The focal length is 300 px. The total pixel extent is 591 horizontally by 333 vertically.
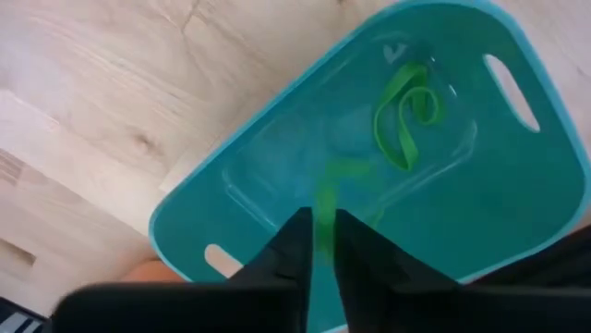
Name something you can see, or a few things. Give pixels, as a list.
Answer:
- green band (330, 215)

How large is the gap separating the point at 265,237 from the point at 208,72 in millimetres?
101

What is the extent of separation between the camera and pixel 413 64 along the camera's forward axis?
0.132 m

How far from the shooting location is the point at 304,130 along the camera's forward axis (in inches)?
6.20

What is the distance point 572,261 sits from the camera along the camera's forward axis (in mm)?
170

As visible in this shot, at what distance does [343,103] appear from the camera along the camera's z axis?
0.483ft

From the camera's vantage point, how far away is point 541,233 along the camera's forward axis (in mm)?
109

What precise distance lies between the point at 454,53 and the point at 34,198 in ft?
0.904

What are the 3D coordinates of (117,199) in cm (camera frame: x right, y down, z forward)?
(-12.1, 2.1, 20.2)

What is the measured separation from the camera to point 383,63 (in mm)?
135

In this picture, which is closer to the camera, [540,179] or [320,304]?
[540,179]

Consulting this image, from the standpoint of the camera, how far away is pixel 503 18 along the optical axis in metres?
0.073

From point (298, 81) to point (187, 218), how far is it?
0.084 metres

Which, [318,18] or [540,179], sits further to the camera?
[318,18]

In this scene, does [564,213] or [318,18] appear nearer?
[564,213]

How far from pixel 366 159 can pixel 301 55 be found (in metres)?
0.063

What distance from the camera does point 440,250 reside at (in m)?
0.136

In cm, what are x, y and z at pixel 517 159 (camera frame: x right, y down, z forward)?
(9.1, -0.3, 12.2)
